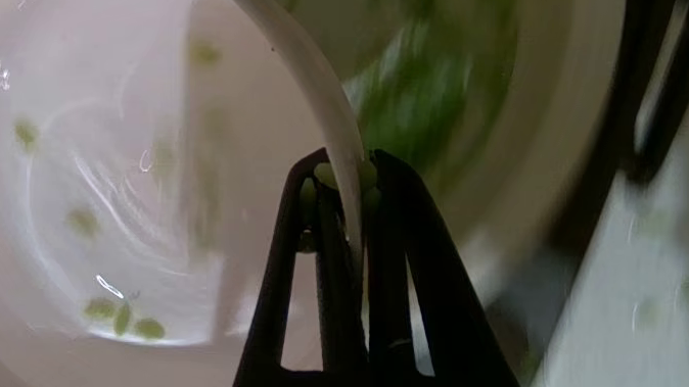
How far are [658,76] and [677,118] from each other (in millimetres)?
23

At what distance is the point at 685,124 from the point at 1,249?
1.023 feet

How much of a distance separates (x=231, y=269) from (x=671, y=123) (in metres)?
0.26

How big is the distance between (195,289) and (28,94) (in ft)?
0.24

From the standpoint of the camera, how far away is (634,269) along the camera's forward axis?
349 millimetres

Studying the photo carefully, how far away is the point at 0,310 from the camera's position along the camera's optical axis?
18.8 centimetres

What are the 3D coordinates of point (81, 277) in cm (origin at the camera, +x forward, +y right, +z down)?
(19.3, -8.0, 2.5)

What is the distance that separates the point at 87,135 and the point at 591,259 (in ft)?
0.88

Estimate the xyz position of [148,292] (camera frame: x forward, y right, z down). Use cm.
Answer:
(19.0, -5.8, 2.9)

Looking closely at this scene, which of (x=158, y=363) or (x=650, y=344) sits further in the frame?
(x=650, y=344)

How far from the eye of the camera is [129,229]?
0.19 m

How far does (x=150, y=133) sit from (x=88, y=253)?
0.144 ft

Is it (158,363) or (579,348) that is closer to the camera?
(158,363)

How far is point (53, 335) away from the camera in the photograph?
0.630 feet

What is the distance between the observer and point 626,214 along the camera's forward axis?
347 mm

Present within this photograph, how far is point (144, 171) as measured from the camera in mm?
180

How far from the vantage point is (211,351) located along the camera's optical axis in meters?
0.18

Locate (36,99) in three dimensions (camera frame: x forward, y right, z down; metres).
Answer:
(0.181, -0.088, -0.027)

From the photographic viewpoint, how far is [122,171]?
0.18m

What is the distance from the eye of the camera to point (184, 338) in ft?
0.62
